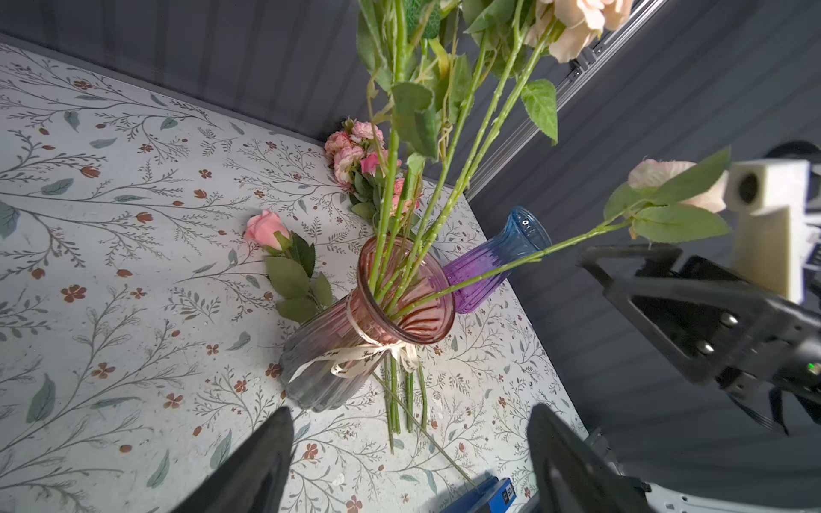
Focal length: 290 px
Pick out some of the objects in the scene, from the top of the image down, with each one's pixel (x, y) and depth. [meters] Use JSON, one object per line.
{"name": "pink rose", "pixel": [361, 131], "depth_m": 0.595}
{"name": "pink rose", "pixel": [338, 140], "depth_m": 0.595}
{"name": "pink flower bouquet", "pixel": [356, 153], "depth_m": 0.574}
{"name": "pink rose", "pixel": [345, 158], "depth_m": 0.564}
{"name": "pink rose", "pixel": [369, 165], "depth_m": 0.558}
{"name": "artificial cream rose", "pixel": [651, 173], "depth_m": 0.274}
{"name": "pink rose", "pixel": [261, 228], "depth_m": 0.388}
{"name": "blue purple glass vase", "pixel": [523, 235], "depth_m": 0.463}
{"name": "pink glass vase", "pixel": [316, 388], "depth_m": 0.299}

